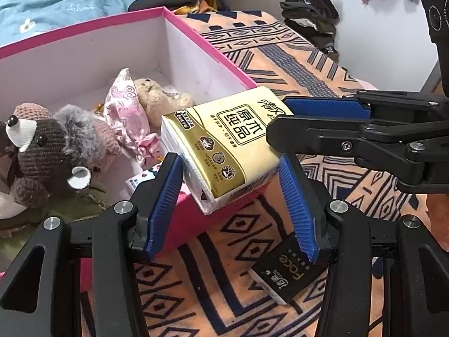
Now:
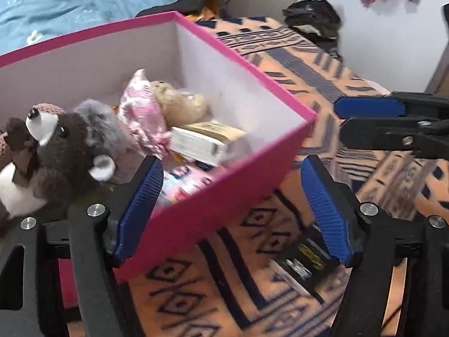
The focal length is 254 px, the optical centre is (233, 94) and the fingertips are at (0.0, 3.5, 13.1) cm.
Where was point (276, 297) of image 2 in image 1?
[254, 305]
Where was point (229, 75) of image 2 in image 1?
[214, 74]
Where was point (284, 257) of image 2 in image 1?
[263, 267]
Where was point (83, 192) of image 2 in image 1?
[60, 200]
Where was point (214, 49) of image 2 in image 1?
[201, 48]
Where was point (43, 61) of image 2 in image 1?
[31, 56]
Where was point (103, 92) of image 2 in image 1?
[91, 88]
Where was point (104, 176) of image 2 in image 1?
[81, 185]
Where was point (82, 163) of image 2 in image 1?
[59, 172]
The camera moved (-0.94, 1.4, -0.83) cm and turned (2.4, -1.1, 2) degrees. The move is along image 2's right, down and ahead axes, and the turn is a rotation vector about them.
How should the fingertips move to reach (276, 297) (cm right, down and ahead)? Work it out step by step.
Same point in image 1: (254, 305)
Lens distortion: too large to triangulate
Estimated depth ≈ 16.4 cm
Right of the camera ≈ 3.7 cm
Down from the camera ≈ 17.4 cm
From the fingertips = (right, down, depth) − fingertips = (3.7, 17.4, 16.4) − (0.0, 3.5, 13.1) = (3.7, 13.9, 3.3) cm
Would the fingertips close on that exact spot? no
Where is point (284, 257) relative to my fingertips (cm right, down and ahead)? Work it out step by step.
Same point in image 1: (263, 267)
Lens distortion: too large to triangulate
Estimated depth ≈ 18.2 cm
Right of the camera ≈ 4.4 cm
Down from the camera ≈ 13.9 cm
From the fingertips = (right, down, depth) − fingertips = (4.4, 13.9, 18.2) − (0.0, 3.5, 13.1) = (4.4, 10.4, 5.1) cm
Would the fingertips close on that exact spot? no
